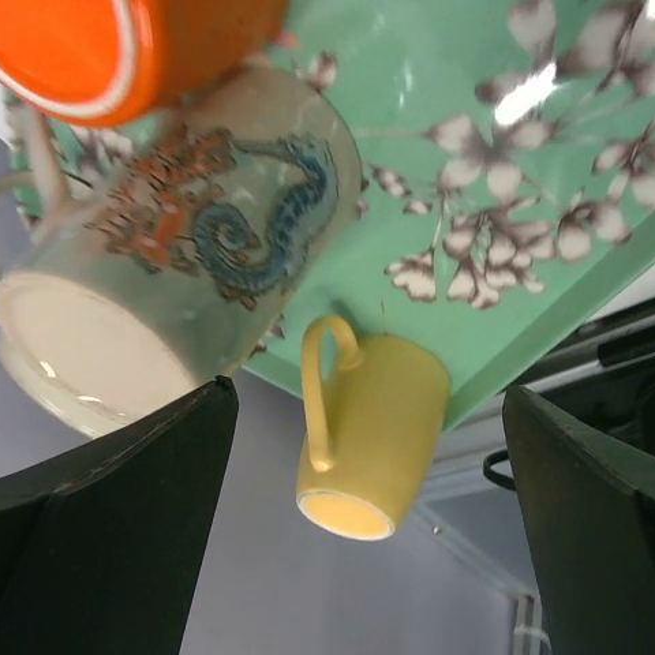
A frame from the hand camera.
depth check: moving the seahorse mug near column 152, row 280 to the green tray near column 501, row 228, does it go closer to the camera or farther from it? Farther
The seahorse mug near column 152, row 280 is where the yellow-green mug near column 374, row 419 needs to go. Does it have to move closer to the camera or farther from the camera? Closer
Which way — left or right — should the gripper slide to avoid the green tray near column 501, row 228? Left
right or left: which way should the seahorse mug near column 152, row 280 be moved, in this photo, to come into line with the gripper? Right
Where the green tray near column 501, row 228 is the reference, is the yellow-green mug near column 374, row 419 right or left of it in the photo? Left
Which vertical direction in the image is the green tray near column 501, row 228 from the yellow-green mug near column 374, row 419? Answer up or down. Up
